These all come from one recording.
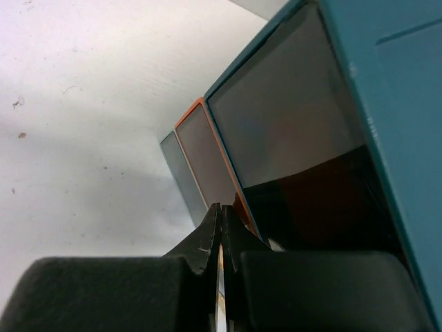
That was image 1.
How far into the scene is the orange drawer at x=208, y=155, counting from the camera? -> approximately 14.3 centimeters
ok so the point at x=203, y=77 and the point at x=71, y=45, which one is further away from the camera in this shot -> the point at x=203, y=77
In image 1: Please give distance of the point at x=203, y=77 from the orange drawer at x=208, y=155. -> approximately 17.5 centimeters
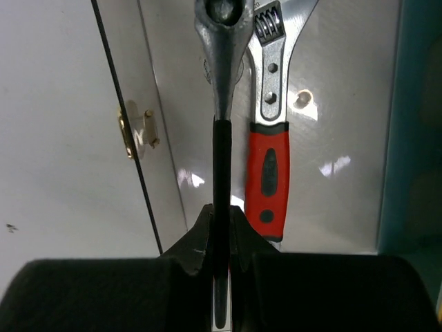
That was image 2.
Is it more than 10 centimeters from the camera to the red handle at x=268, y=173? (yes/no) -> yes
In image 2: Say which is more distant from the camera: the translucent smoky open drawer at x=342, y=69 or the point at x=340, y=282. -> the translucent smoky open drawer at x=342, y=69
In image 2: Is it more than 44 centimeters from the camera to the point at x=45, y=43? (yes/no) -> no
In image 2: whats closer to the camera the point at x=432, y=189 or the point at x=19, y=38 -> the point at x=19, y=38
